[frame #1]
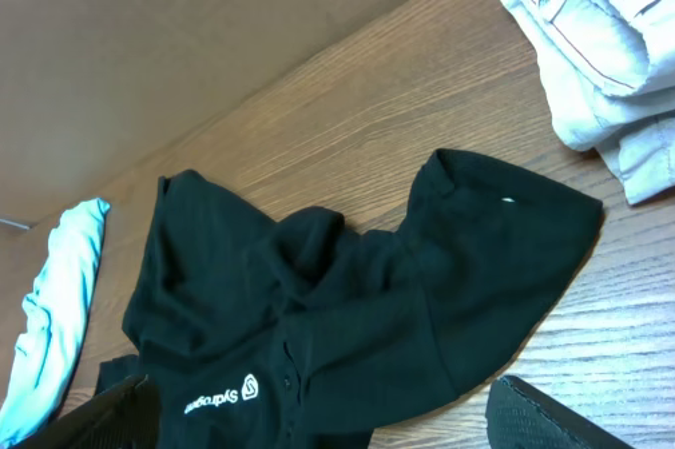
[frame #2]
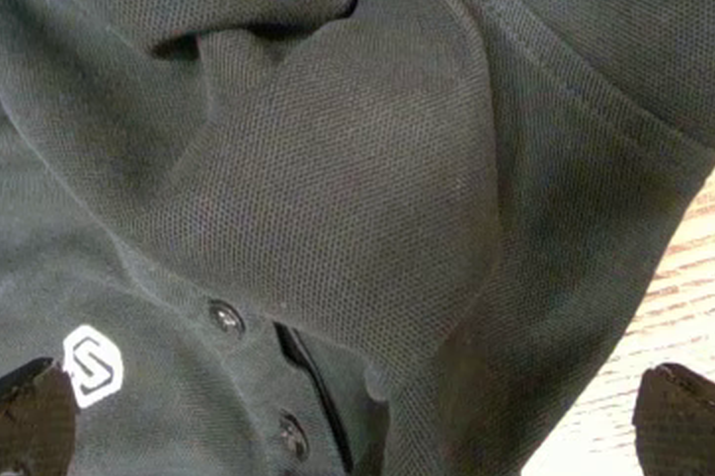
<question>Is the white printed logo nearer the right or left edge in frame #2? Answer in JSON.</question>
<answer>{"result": "left"}</answer>
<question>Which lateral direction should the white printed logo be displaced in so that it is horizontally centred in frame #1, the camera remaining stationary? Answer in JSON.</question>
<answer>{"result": "right"}</answer>
